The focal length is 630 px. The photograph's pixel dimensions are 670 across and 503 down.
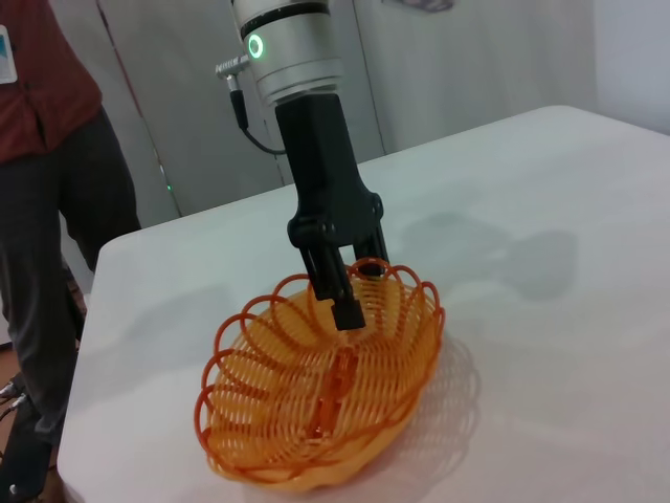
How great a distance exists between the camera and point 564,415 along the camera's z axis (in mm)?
363

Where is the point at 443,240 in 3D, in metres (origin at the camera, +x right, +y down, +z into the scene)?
(0.093, -0.012, 0.580)

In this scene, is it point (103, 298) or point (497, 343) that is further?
point (103, 298)

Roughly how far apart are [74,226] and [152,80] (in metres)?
0.72

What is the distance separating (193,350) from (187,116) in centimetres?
162.8

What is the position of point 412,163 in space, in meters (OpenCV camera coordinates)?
(0.086, -0.109, 0.770)

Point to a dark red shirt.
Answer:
(47, 100)

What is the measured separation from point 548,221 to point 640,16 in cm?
32.5

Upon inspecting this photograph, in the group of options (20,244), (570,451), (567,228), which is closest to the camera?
(570,451)

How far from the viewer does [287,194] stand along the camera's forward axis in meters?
0.76

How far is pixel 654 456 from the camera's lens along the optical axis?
0.33m

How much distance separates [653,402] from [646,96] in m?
0.51

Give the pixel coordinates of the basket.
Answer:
[320,403]

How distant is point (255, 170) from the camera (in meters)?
2.12

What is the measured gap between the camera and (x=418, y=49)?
1.68 meters

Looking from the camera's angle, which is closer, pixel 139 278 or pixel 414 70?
pixel 139 278

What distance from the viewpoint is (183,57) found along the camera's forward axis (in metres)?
1.90

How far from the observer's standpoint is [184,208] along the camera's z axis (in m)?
2.15

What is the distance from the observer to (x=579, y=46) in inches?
35.70
